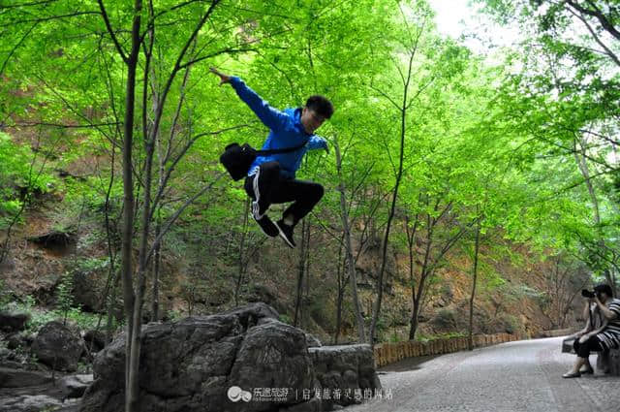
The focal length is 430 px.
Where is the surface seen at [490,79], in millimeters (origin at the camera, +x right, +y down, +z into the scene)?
(4125, -2898, 9812)

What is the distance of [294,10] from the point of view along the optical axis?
4.45 metres

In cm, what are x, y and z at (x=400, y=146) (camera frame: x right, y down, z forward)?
(200, -130, 947)

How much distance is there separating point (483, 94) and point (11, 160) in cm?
1101

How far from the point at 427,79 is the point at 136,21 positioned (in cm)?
648

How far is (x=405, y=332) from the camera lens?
2173 cm

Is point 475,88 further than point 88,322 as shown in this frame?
No

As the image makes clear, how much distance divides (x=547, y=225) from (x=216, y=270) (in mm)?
11610

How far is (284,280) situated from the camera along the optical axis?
20.0 metres

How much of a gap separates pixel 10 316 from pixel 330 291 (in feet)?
38.6

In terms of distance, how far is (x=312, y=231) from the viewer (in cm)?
1962

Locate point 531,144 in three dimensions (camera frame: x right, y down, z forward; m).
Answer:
(4.39, -1.21, 8.53)

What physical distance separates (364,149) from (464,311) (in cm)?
1859

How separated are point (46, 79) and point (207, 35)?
3202 millimetres

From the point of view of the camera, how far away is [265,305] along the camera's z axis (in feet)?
25.5

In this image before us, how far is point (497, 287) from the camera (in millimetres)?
26203

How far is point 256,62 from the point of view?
6.78 metres

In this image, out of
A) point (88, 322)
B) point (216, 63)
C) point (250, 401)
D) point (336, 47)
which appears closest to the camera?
point (250, 401)

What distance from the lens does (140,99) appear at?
9.29m

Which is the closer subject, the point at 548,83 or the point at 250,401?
the point at 250,401

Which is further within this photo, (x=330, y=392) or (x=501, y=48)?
(x=501, y=48)

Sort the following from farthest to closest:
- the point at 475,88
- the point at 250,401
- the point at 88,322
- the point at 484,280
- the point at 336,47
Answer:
the point at 484,280 → the point at 88,322 → the point at 475,88 → the point at 336,47 → the point at 250,401

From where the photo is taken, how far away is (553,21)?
7.46 metres
